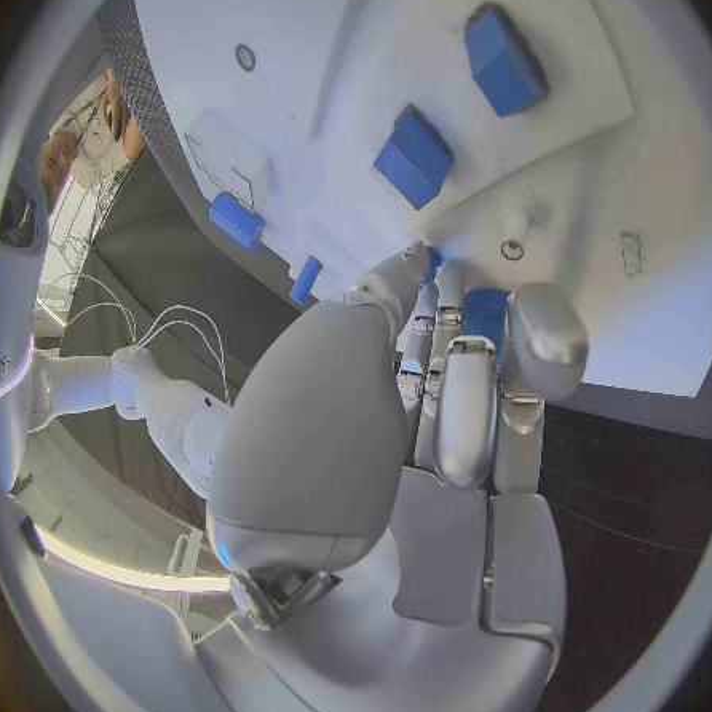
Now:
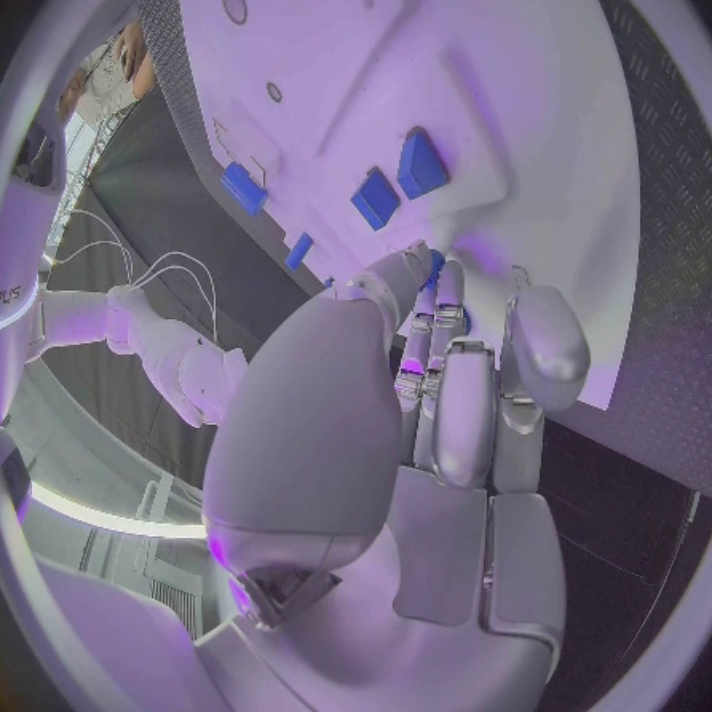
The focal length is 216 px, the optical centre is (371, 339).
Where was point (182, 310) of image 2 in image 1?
[198, 365]
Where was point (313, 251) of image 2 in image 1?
[323, 277]
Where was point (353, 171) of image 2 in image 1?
[370, 133]
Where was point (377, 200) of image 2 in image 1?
[419, 153]
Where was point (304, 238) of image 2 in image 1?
[310, 264]
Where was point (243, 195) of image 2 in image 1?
[235, 228]
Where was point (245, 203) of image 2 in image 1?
[238, 237]
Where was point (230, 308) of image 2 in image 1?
[246, 357]
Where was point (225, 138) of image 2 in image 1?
[201, 154]
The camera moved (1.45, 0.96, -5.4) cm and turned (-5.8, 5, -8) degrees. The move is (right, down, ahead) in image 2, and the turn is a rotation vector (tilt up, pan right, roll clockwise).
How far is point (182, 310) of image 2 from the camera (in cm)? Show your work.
Match in image 1: (198, 365)
Lens distortion: too large to triangulate
Estimated depth ≈ 93.8 cm
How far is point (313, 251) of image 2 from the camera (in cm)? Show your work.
Match in image 1: (323, 277)
Lens distortion: too large to triangulate
Estimated depth ≈ 27.6 cm
